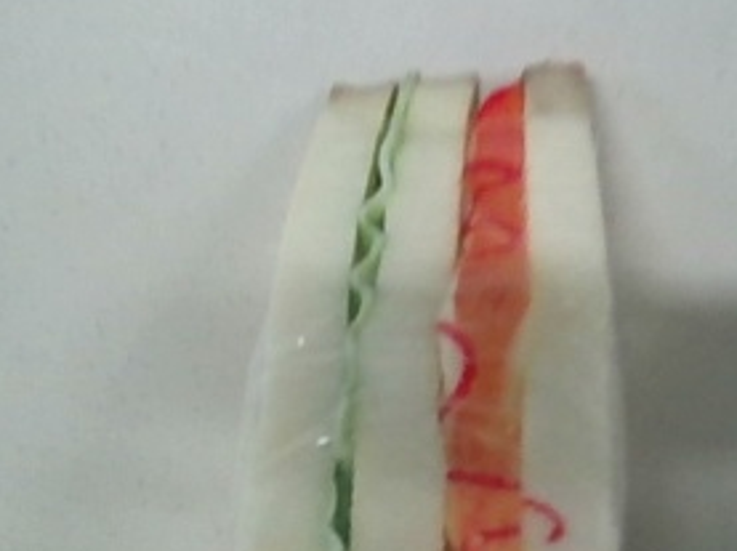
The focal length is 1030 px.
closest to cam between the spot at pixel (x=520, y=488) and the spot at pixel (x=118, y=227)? spot at pixel (x=520, y=488)
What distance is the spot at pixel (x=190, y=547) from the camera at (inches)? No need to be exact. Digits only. 8
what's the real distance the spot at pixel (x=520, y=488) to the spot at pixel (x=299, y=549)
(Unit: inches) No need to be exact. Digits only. 1
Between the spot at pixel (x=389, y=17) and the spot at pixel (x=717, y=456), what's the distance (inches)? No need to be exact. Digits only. 4
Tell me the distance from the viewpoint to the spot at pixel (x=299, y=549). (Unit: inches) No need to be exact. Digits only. 5
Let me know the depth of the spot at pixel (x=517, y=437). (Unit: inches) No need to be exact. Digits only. 5
